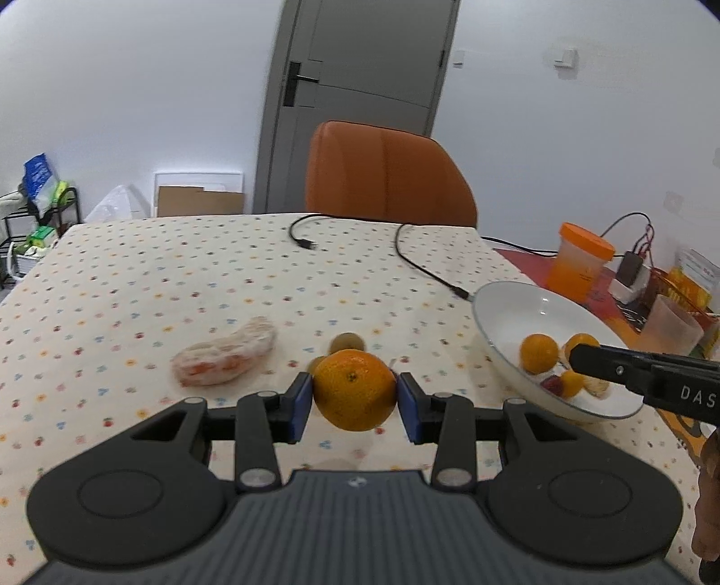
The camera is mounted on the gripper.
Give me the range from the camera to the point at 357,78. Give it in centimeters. Approx. 139.4 cm
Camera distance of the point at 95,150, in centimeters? Approx. 116.5 cm
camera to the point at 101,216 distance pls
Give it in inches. Approx. 46.1 in
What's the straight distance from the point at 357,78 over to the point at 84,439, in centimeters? Approx. 173.2 cm
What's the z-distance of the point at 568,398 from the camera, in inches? Approx. 9.7 in
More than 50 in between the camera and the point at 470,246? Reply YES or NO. NO
